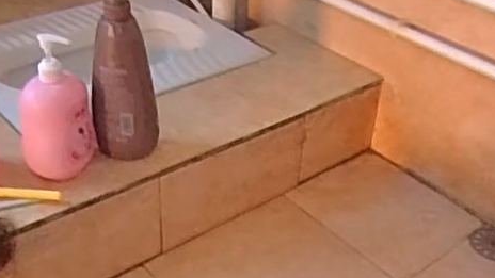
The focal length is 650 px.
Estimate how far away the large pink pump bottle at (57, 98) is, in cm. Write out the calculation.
Edges: (48, 32), (62, 181)
Physical size ≈ 19.6 cm
Size in the image = √((62 - 48)² + (181 - 32)²) = 150 px
Distance from the camera = focal length × physical size / size in the image = 650 × 19.6 / 150 = 84.9 cm
